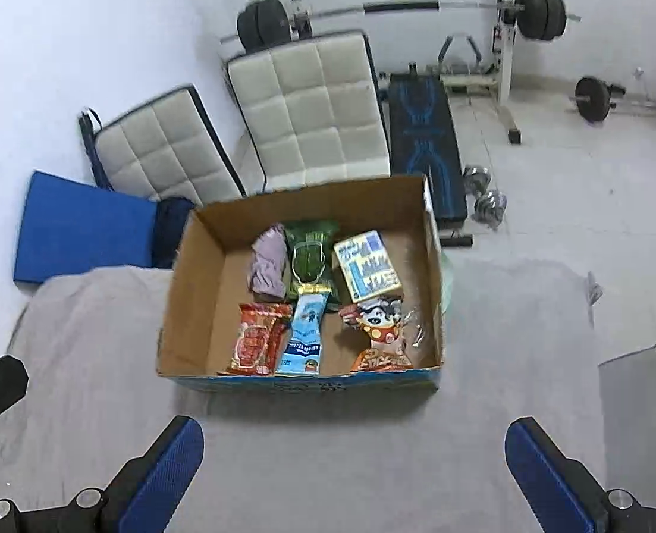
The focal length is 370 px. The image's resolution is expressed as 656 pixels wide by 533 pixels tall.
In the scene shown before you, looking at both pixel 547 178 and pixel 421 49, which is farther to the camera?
pixel 421 49

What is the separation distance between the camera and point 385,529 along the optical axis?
31.7cm

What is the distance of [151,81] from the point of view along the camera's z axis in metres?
1.155

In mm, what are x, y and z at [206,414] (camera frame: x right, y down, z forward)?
(-164, 189, 439)

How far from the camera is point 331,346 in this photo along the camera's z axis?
449 millimetres

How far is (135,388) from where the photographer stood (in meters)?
0.485

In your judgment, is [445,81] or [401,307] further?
[445,81]

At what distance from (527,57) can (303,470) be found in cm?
218.9

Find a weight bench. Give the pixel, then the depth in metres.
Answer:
(424, 143), 1.405 metres

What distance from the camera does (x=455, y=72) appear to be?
1.717 metres

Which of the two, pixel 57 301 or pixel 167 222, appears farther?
pixel 167 222

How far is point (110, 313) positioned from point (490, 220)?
1272mm

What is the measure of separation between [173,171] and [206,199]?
0.142 meters

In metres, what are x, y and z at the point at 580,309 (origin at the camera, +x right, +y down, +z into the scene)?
(0.327, 0.046, 0.397)

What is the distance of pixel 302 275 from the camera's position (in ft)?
1.558

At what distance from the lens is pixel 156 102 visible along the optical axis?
85.0 cm

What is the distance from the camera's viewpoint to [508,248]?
122.6 cm

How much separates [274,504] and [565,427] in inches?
13.86
